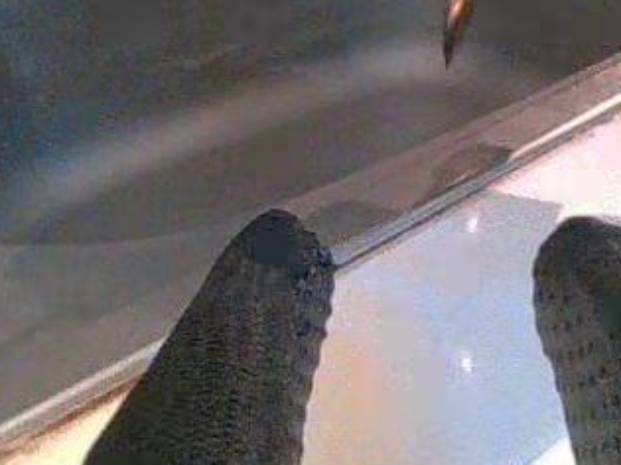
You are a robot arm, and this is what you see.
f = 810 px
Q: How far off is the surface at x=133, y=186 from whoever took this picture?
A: around 53.9 cm
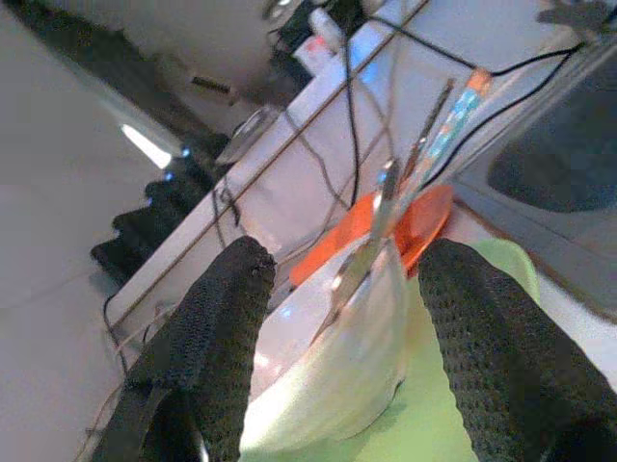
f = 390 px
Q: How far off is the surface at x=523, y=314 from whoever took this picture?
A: around 6.8 cm
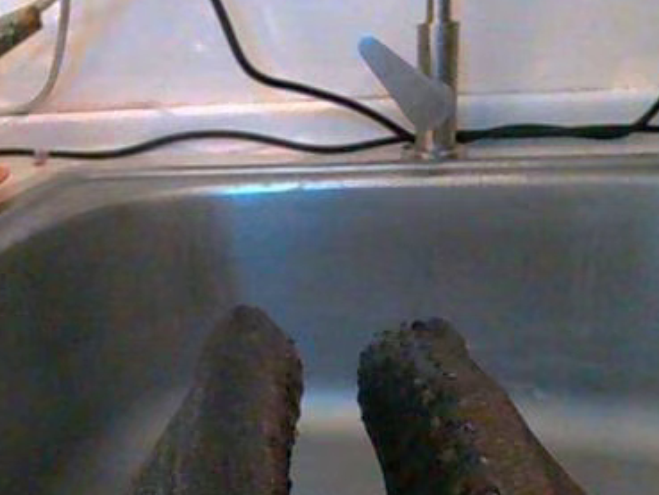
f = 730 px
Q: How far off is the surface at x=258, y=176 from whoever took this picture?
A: around 46.7 cm
